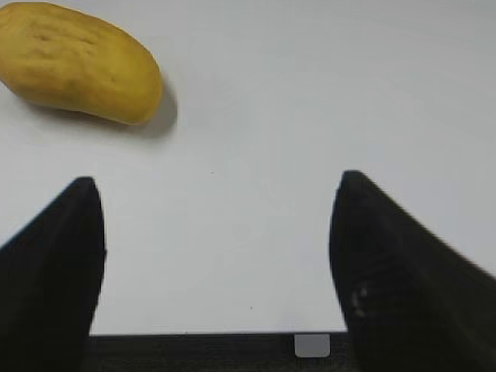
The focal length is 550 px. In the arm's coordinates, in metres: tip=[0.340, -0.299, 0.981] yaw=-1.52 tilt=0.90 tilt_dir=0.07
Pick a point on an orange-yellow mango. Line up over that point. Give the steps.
Orange-yellow mango: pixel (73, 62)
Where the gripper would land: (222, 318)
Offset right in the picture ≈ -0.081 m
Offset up in the picture ≈ 0.130 m
Picture right, in the arm's axes = (cos(yaw), sin(yaw)) = (cos(-1.52), sin(-1.52)) = (0.051, -0.999)
Picture up, in the arm's axes = (-sin(yaw), cos(yaw)) = (0.999, 0.051)
Move = offset right × picture right + offset up × picture up = -0.081 × (0.051, -0.999) + 0.130 × (0.999, 0.051) = (0.126, 0.088) m
Goal = tip + move = (0.340, -0.299) + (0.126, 0.088) = (0.466, -0.211) m
Length of the move = √(0.126² + 0.088²) = 0.154 m
Lined up before moving (within 0.02 m)? 0.154 ≥ 0.02, so no
